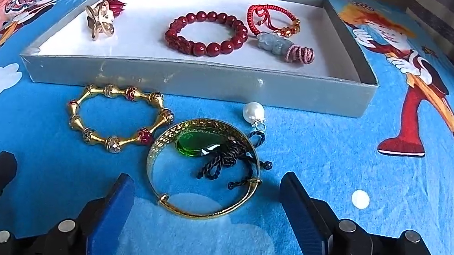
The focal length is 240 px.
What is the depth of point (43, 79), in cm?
18.4
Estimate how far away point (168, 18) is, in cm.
25.3
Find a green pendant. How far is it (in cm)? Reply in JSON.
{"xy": [191, 143], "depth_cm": 13.7}
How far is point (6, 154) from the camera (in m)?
0.107
